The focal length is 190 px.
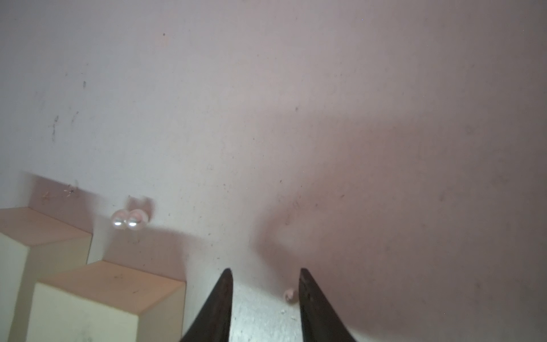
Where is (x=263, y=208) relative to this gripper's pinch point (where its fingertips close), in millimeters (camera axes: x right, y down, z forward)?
(-1, -30, 19)

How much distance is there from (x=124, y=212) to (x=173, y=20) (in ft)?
0.457

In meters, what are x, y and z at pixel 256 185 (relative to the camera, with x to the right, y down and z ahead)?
(-0.005, 0.009, 0.117)

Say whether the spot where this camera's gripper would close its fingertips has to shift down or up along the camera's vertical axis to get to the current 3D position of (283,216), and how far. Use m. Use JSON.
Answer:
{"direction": "up", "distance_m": 0.026}

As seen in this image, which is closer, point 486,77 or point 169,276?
point 486,77

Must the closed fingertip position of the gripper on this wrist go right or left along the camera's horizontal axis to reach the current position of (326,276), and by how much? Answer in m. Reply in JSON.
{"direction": "right", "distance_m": 0.032}

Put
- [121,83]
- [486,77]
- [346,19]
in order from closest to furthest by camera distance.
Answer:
[486,77]
[346,19]
[121,83]

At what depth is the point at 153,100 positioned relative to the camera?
145 mm

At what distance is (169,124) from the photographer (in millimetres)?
138

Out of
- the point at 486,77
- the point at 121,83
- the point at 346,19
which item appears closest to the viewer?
the point at 486,77

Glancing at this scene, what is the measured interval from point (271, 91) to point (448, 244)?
0.118 m

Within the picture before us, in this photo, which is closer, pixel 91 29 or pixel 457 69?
pixel 457 69

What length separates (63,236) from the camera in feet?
0.439

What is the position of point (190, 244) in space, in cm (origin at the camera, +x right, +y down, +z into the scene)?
(-4.8, 4.5, 12.4)

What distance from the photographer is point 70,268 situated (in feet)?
0.446

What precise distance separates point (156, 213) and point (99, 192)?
0.188 feet

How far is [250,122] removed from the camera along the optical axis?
0.122 metres

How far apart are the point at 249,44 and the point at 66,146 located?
6.95 inches

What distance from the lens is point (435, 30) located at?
10.0 cm

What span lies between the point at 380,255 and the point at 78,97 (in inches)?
10.01

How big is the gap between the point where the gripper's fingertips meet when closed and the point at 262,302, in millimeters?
24

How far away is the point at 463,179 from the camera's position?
0.090 m

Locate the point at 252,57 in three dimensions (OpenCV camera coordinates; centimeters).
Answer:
(-0.8, -7.0, 12.7)

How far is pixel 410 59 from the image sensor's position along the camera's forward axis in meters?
0.102

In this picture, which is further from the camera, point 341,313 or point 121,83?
point 121,83

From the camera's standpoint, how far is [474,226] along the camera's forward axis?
8.7 centimetres

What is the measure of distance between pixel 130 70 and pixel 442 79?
8.24 inches
